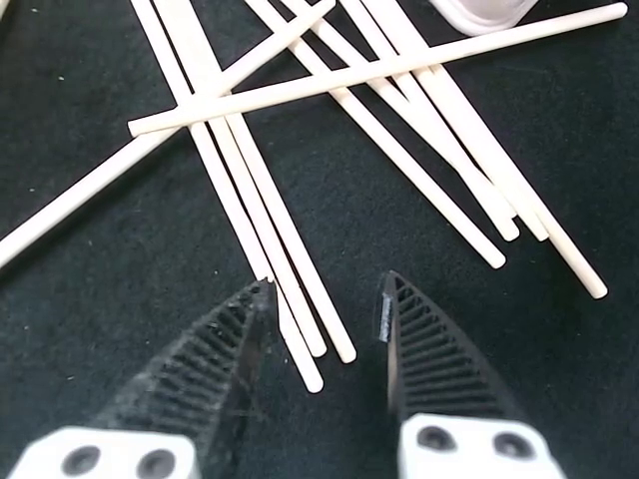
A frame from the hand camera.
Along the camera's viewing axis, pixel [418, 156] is 16.9 centimetres out.
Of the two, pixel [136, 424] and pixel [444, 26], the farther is pixel [444, 26].
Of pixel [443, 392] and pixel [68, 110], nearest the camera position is pixel [443, 392].
